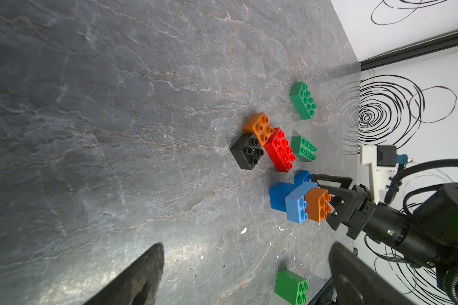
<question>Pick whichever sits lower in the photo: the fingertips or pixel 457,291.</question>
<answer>pixel 457,291</answer>
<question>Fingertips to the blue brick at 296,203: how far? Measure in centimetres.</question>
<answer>14.5</answer>
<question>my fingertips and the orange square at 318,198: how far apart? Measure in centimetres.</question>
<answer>15.6</answer>
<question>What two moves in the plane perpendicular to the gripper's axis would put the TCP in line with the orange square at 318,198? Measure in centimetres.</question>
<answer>right 9.3 and down 6.1</answer>
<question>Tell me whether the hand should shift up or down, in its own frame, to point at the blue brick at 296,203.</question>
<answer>down</answer>
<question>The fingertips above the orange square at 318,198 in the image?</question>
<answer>no</answer>
